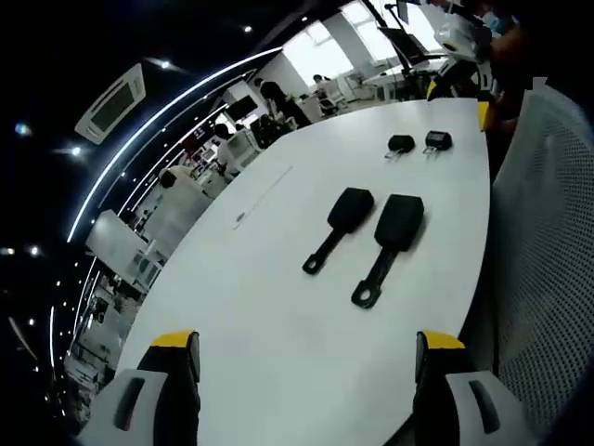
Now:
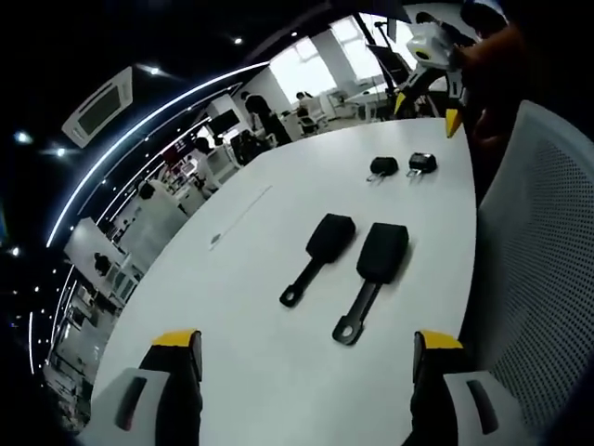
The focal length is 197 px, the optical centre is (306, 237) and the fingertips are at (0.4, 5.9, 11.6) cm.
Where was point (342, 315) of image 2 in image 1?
[361, 280]
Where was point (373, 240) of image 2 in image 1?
[390, 210]
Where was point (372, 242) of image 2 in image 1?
[389, 212]
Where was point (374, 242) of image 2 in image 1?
[391, 212]
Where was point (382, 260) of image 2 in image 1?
[398, 229]
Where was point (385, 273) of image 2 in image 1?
[401, 241]
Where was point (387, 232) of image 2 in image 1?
[403, 203]
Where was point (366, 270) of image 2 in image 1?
[383, 239]
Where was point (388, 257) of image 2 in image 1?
[404, 227]
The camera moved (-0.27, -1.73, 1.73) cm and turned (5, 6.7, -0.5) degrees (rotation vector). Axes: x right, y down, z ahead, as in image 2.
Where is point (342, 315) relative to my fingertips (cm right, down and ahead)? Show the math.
Same point in image 1: (361, 280)
Lens distortion: too large to triangulate
Depth ≈ 21.8 cm
Right of the camera ≈ 4.3 cm
Down from the camera ≈ 9.3 cm
From the fingertips = (right, down, depth) - fingertips = (4.3, 9.3, 21.8) - (0.4, 5.9, 11.6) = (3.9, 3.4, 10.2) cm
Between the fingers? no
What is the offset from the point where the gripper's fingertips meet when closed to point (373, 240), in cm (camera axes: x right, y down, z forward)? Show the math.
Same point in image 1: (390, 210)
Lens distortion: too large to triangulate
Depth ≈ 23.8 cm
Right of the camera ≈ 8.5 cm
Down from the camera ≈ 0.4 cm
From the fingertips = (right, down, depth) - fingertips = (8.5, 0.4, 23.8) - (0.4, 5.9, 11.6) = (8.1, -5.5, 12.2) cm
Between the fingers? no
